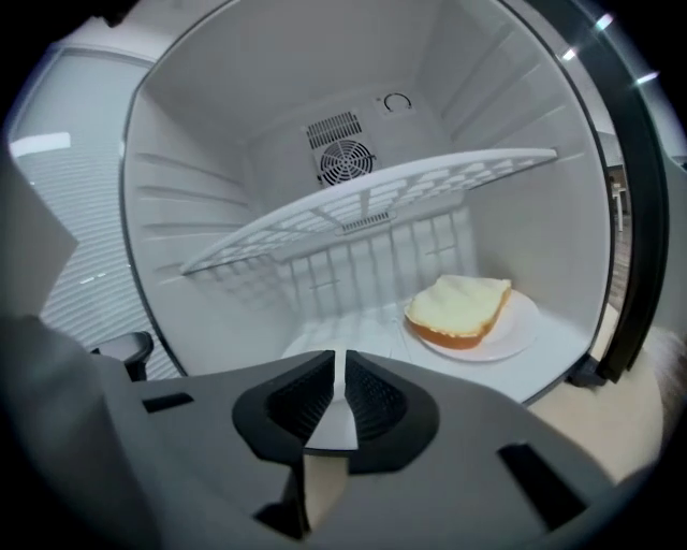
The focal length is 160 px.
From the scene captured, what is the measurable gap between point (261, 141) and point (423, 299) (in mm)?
382

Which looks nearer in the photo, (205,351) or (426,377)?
(426,377)

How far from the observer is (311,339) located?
261 mm

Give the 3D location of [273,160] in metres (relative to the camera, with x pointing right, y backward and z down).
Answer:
(-0.125, -0.241, -0.199)

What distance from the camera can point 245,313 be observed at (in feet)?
0.615

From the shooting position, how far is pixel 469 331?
123 millimetres

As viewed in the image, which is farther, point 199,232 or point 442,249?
point 442,249

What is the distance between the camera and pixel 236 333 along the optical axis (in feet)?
0.542

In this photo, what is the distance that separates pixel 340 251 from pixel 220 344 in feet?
0.700

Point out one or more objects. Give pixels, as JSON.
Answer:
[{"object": "wire shelf", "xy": [366, 210]}]

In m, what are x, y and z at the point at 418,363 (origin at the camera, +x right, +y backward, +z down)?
(0.078, -0.148, 0.094)

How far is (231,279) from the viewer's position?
18.0cm

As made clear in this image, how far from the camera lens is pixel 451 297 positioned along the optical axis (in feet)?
0.600

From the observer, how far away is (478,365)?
11.3cm

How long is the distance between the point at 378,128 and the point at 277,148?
0.177 meters

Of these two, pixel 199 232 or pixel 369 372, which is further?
pixel 199 232

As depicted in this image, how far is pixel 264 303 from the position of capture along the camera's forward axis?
0.228 metres

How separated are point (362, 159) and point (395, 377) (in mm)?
277
